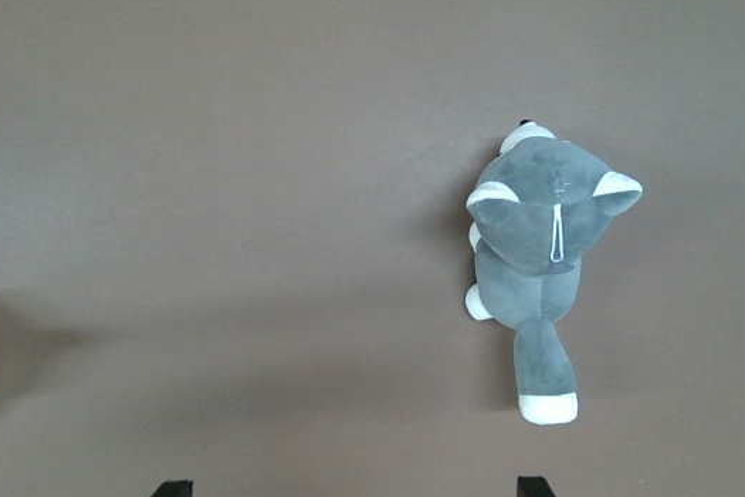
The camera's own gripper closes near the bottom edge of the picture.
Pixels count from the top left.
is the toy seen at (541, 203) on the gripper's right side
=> yep
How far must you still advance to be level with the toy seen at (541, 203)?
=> 0.280 metres
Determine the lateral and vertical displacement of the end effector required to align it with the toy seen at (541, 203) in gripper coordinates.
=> right by 0.131 metres, then up by 0.094 metres
